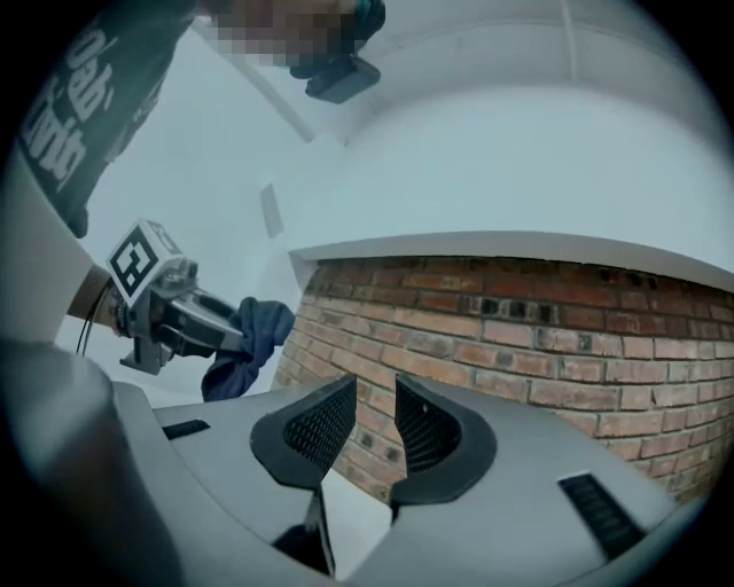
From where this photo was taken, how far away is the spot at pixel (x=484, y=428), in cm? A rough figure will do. Approx. 5 cm.
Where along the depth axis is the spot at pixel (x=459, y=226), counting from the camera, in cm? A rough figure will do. Approx. 33 cm.
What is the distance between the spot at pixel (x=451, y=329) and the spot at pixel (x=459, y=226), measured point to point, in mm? Approx. 242 mm.
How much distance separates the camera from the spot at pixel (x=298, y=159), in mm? Approx. 783 mm.
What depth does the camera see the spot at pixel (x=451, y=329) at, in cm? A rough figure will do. Approx. 40 cm.
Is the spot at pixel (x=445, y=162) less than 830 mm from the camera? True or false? True.
